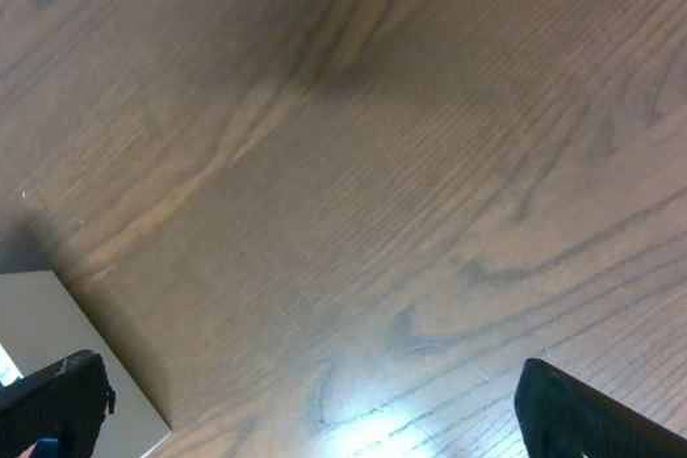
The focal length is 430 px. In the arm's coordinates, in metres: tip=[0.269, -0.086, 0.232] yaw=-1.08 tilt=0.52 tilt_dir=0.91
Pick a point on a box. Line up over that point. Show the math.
Box: at (16, 307)
Spot straight below the gripper: (377, 293)
Error right in the picture ≈ -0.277 m
Error up in the picture ≈ -0.015 m
Picture right, in the arm's axes = (cos(yaw), sin(yaw)) = (cos(-1.08), sin(-1.08)) = (0.471, -0.882)
Picture up, in the arm's axes = (-sin(yaw), cos(yaw)) = (0.882, 0.471)
Move = error right × picture right + error up × picture up = -0.277 × (0.471, -0.882) + (-0.015) × (0.882, 0.471) = (-0.144, 0.237) m
Goal = tip + move = (0.269, -0.086) + (-0.144, 0.237) = (0.125, 0.151) m
Distance to move = √((-0.144)² + 0.237²) = 0.277 m
Already lined up (within 0.02 m)? 0.277 ≥ 0.02, so no
